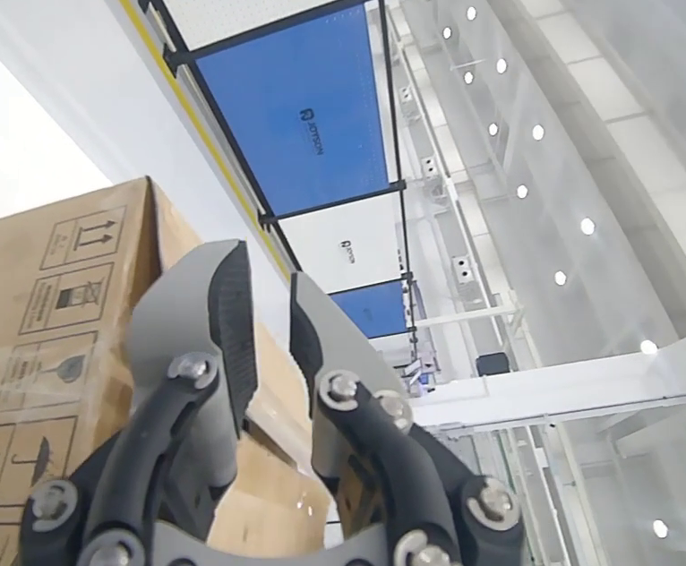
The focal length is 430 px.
Q: Depth estimate for the point at (561, 90), please. Report lengths in meters.
A: Approximately 6.70 metres.
Q: For this image, is the camera closer to the point at (412, 76) or not, when compared with the point at (330, 217)? (yes/no)
A: no
Q: The point at (444, 53) — depth? Report lengths in meters.
A: 8.19 metres, roughly.
Q: At what distance from the camera does the point at (582, 202) appear? Report lengths in meters.
A: It's 6.70 metres away.
Q: Between the point at (113, 510) and the point at (282, 82), which is further from where the shot was taken?
A: The point at (282, 82) is farther.
Q: What's the distance between the point at (412, 76) and the point at (330, 217)? Report lengths in meters.
A: Around 5.71 metres.
